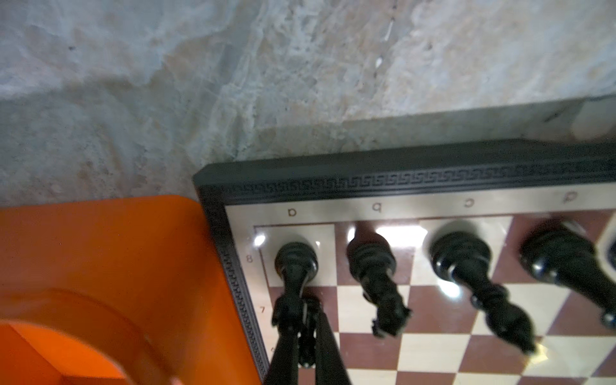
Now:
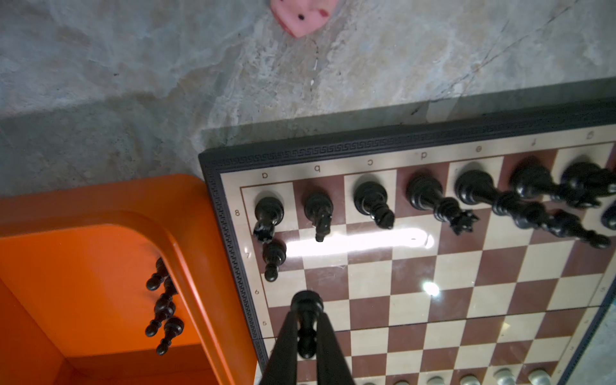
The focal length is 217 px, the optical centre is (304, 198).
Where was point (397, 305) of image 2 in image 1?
[464, 384]
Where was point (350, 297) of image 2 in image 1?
[399, 369]
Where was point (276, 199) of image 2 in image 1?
[308, 247]
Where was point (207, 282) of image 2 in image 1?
[203, 364]
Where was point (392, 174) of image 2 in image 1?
[502, 223]
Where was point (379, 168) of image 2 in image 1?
[482, 213]
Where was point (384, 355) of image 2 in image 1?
out of view
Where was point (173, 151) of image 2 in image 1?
[162, 164]
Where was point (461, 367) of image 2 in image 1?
out of view
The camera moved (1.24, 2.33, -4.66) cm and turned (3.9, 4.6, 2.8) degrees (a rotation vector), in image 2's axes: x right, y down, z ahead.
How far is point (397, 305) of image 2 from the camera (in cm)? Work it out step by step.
Same point in image 1: (464, 384)
Lens distortion: small, but non-square pixels can throw off triangulation
Depth ≈ 16.7 cm
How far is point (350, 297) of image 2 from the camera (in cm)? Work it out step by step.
Same point in image 1: (399, 369)
Lens distortion: small, but non-square pixels can throw off triangulation
Depth ≈ 16.4 cm
